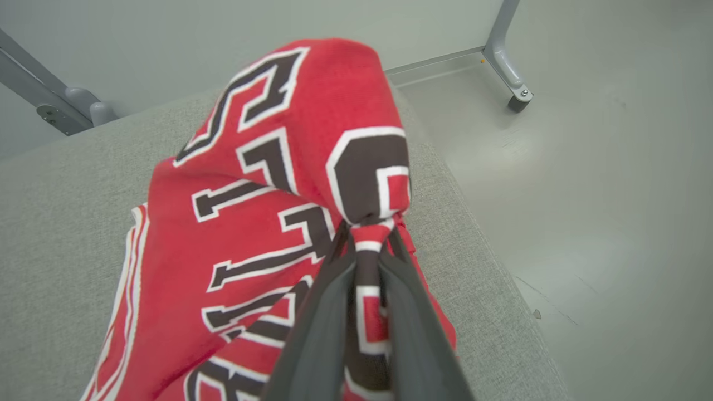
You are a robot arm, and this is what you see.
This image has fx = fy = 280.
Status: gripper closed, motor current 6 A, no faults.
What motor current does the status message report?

The reported motor current is 6 A.

Relative to the camera, is the spot at pixel (90,166) farther off than the spot at pixel (83,249)?

yes

Which is further off, the point at (55,195) or the spot at pixel (54,382)?

the point at (55,195)

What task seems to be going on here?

handling or folding a garment

Calculate the distance from the spot at pixel (45,223) to the point at (55,195). Give it in cm. No need to be exact.

3cm

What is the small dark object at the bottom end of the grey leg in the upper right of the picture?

a caster wheel

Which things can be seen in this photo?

A red fabric item with black and white lettering, dark gripper fingers, a grey fabric surface, grey metal parts, a wheel and a pale floor.

